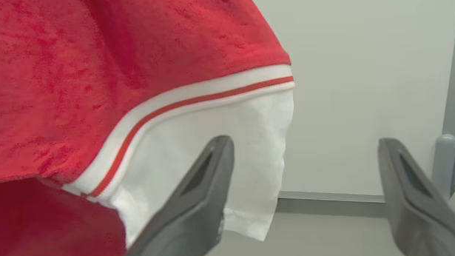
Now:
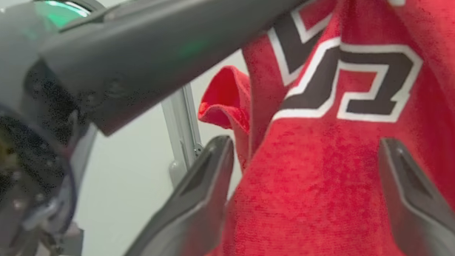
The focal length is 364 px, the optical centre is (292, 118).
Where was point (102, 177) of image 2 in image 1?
out of view
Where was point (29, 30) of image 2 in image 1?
out of view
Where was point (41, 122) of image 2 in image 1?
out of view
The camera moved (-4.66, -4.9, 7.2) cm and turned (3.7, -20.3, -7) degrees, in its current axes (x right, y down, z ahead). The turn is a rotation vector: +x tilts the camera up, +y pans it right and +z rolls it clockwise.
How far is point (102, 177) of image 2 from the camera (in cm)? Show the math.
Match in image 1: out of view, so can't triangulate
Depth ~ 70.3 cm
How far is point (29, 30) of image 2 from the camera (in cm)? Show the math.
Match in image 1: out of view, so can't triangulate
Depth ~ 10.4 cm
